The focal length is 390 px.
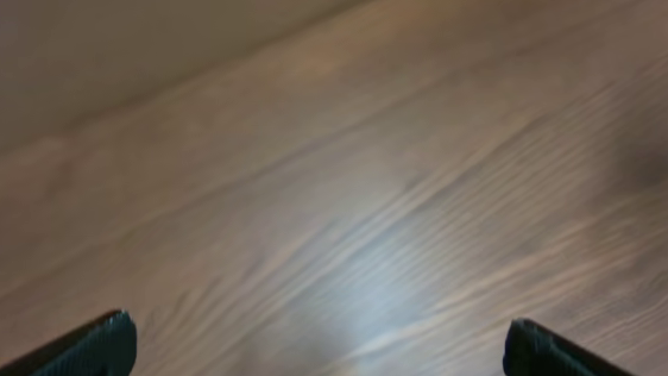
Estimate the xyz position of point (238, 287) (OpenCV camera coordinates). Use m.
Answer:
(-0.093, 0.096, 0.370)

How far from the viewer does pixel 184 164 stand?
1.399ft

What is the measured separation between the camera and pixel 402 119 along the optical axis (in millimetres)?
444

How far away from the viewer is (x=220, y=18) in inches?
17.02

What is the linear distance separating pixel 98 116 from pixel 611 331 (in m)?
0.586

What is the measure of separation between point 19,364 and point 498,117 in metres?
0.463

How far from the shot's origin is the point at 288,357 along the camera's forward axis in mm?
344

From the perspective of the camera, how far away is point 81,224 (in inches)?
15.72

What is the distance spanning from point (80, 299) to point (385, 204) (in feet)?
1.045

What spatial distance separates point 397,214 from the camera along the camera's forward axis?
39.7 centimetres

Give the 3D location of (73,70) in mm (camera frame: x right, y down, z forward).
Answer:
(-270, -121, 391)

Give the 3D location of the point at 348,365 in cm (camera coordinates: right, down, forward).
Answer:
(1.3, 15.8, 34.0)

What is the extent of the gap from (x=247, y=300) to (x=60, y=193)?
24.8cm

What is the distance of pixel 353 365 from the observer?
34.0 cm

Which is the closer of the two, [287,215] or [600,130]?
[287,215]

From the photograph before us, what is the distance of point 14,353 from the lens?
347mm

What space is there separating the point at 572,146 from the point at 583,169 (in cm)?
2.8

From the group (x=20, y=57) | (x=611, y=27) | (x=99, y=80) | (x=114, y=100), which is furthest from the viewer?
(x=611, y=27)

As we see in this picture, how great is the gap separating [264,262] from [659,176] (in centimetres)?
41.8

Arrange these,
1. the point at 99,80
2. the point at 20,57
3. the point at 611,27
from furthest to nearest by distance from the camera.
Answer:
1. the point at 611,27
2. the point at 99,80
3. the point at 20,57

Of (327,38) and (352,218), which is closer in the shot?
(352,218)

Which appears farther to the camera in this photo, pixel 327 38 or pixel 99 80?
pixel 327 38

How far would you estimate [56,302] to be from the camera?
36.6 centimetres
